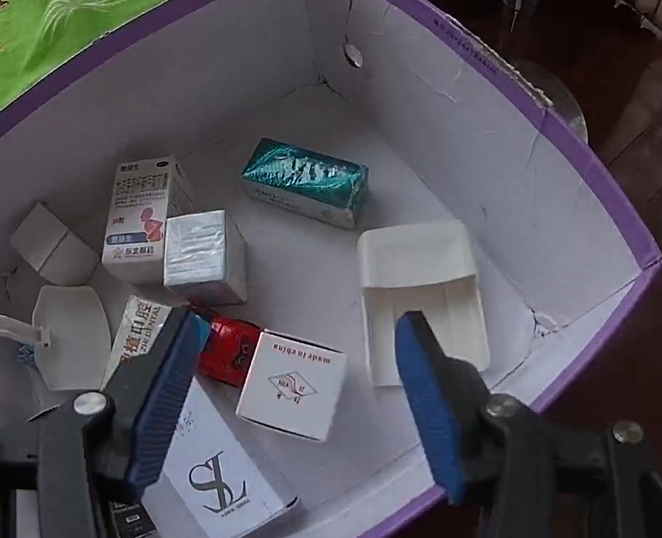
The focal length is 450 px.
Is the camera more than 130mm away from the teal carton at pixel column 307, row 181? Write 1 for yes and 0 for no. 1
Is the camera more than 190mm away from the purple-rimmed box at pixel column 544, row 119? Write 1 for yes and 0 for no. 0
Is the camera more than 160mm away from the silver-faced box at pixel column 206, row 258? Write 1 for yes and 0 for no. 1
Is the camera more than 100mm away from the white scoop at pixel column 420, row 290? Write 1 for yes and 0 for no. 1
Is the camera more than 1000mm away from the spot at column 636, row 403? Write 1 for yes and 0 for no. 0
Is the camera more than 300mm away from the spot at column 279, row 482? Write 1 for yes and 0 for no. 0
hey which is further back, the spot at column 359, row 36 or the spot at column 601, row 19 spot at column 601, row 19
Give me the range from the camera to the spot at column 168, row 119. Answer in mm. Roughly is fine. Number only. 257
